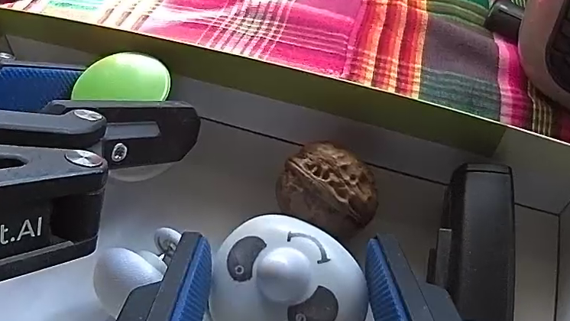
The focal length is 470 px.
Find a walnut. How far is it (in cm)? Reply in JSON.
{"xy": [323, 186], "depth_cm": 12.9}
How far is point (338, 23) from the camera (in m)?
0.21
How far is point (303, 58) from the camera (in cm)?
19.9
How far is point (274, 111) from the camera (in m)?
0.16
